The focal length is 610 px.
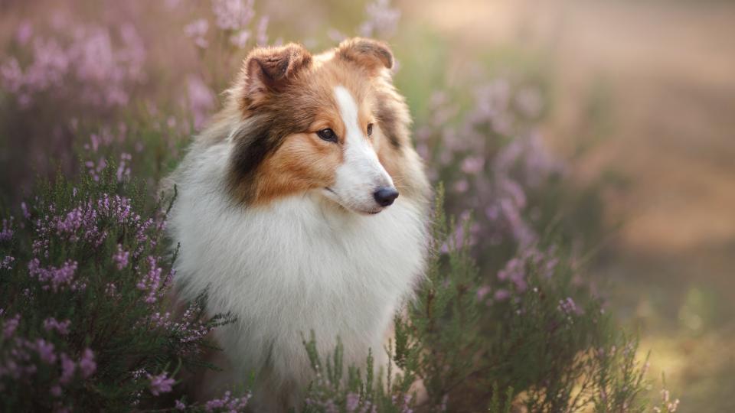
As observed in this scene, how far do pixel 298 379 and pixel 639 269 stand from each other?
409cm

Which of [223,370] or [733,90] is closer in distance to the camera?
[223,370]

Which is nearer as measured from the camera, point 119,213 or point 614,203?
point 119,213

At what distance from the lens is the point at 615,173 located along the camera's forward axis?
603cm

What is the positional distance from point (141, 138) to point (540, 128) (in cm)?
431

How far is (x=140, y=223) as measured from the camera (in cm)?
252

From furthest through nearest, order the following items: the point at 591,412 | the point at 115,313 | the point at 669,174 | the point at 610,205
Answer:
the point at 669,174 > the point at 610,205 > the point at 591,412 > the point at 115,313

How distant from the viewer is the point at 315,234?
274 centimetres

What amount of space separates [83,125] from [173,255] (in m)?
1.73

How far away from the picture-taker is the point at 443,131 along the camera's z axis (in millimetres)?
4641

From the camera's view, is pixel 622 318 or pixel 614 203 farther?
pixel 614 203

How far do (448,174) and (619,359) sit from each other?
1.99m

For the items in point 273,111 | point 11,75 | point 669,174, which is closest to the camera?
point 273,111

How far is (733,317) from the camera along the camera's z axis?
16.0 feet

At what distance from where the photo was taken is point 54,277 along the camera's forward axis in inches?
83.1

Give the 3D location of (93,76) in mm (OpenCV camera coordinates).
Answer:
(-2133, -1017, 4770)

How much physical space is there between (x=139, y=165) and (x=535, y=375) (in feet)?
8.34

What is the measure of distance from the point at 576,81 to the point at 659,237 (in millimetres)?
3134

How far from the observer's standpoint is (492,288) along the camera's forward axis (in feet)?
13.5

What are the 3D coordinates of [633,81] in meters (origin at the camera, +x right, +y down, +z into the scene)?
(3.96, -1.86, 9.11)

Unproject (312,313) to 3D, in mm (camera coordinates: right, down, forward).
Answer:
(-243, 477, 2717)

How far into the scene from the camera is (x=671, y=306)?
518 cm

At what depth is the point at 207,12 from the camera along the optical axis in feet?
14.4
